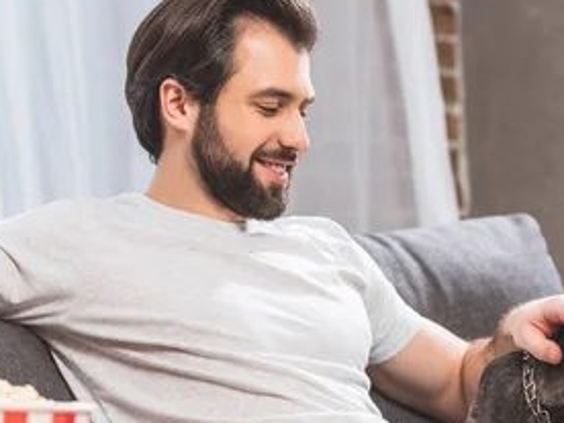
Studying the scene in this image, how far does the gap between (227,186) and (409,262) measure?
0.58 metres

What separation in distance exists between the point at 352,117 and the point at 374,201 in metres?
0.23

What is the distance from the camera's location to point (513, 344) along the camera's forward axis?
2318 mm

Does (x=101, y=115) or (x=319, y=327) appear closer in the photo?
(x=319, y=327)

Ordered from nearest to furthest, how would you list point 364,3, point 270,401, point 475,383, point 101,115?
1. point 270,401
2. point 475,383
3. point 101,115
4. point 364,3

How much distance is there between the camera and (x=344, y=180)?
3.71 meters

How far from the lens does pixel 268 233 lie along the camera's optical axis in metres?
2.22

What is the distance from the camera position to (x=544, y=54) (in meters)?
4.01

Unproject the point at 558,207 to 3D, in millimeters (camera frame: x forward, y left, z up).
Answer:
(3972, -736, 10)

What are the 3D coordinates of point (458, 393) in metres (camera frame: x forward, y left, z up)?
(2.41, -0.29, -0.30)

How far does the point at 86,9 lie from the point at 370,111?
902mm

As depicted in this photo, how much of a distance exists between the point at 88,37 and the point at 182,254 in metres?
1.22

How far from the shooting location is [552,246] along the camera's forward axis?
401cm

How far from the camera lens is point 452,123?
4223 millimetres

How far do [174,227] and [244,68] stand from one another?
26cm

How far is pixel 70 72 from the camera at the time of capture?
312 cm

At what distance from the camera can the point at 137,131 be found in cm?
233

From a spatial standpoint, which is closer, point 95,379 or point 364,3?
point 95,379

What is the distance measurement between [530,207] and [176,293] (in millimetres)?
2193

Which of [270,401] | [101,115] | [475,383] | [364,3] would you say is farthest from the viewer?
[364,3]

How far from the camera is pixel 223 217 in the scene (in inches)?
86.5

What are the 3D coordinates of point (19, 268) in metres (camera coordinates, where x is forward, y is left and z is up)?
(1.99, 0.36, -0.08)

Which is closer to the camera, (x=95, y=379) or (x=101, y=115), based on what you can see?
(x=95, y=379)
